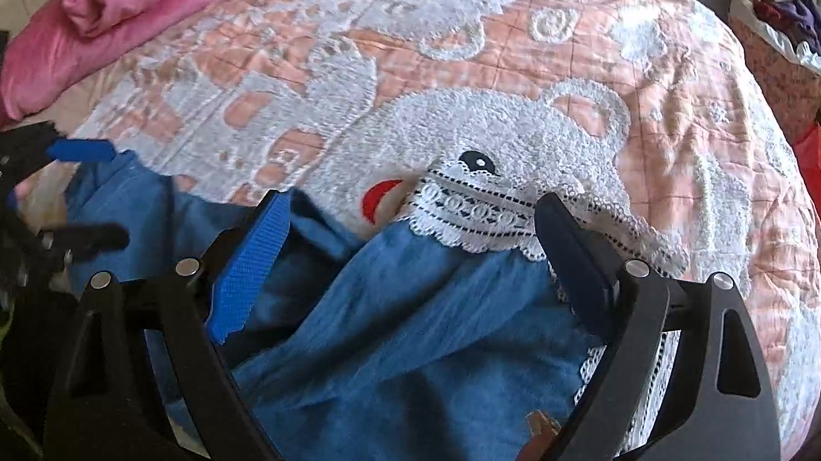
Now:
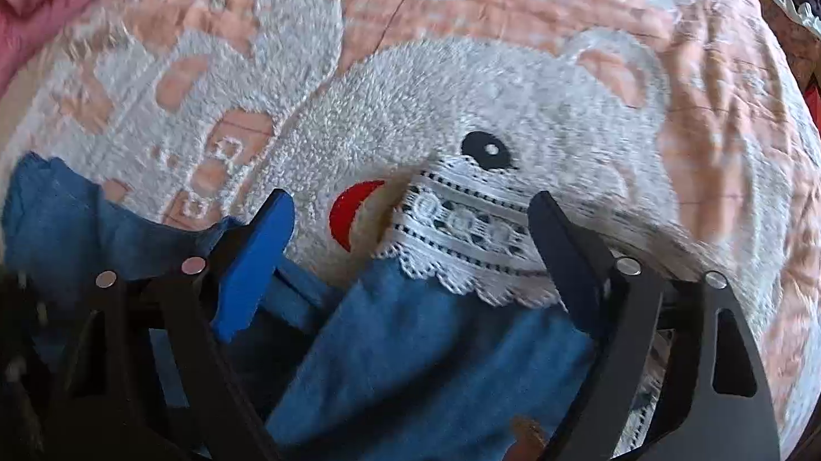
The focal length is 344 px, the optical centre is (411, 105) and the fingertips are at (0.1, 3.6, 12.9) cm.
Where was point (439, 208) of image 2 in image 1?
[439, 193]
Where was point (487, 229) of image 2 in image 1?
[472, 208]
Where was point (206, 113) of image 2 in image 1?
[270, 132]
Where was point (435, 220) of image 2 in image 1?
[436, 201]
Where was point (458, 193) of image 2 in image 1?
[453, 183]
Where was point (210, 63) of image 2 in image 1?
[272, 98]
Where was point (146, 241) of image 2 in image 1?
[214, 213]
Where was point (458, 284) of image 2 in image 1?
[449, 241]
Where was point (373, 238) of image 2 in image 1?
[391, 213]
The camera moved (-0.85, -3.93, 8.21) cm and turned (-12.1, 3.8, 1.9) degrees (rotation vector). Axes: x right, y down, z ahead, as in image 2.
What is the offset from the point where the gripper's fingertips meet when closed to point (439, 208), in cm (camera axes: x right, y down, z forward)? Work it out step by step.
Same point in image 1: (439, 193)
Lens distortion: small
Corrected for the turn = (439, 193) rotated by (12.1, -3.8, -1.9) degrees = (417, 118)
Disparity in y = 118 - 208 = -90 px
Pixels from centre = 118 - 105 = 13 px
Depth = (focal length · move down - pixels from centre · move ahead) / disparity = (344 · (-3.93) - 13 · 8.21) / (-90) = (-1351.92 - 106.73) / (-90) = -1458.65 / (-90) = 16.2 cm
Right of the camera ≈ 1.4 cm
Down from the camera ≈ 5.0 cm
From the fingertips = (right, down, depth) - fingertips = (1.4, 5.0, 16.2) - (0.1, 3.6, 12.9) = (1.3, 1.4, 3.3) cm
Between the fingers? no
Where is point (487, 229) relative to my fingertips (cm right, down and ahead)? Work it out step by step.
Same point in image 1: (472, 208)
Lens distortion: small
Corrected for the turn = (472, 208) rotated by (12.1, -3.8, -1.9) degrees = (449, 130)
Disparity in y = 130 - 229 = -99 px
Pixels from centre = 130 - 105 = 25 px
Depth = (focal length · move down - pixels from centre · move ahead) / disparity = (344 · (-3.93) - 25 · 8.21) / (-99) = (-1351.92 - 205.25) / (-99) = -1557.17 / (-99) = 15.7 cm
Right of the camera ≈ 3.7 cm
Down from the camera ≈ 6.1 cm
From the fingertips = (right, down, depth) - fingertips = (3.7, 6.1, 15.7) - (0.1, 3.6, 12.9) = (3.6, 2.5, 2.8) cm
Between the fingers? no
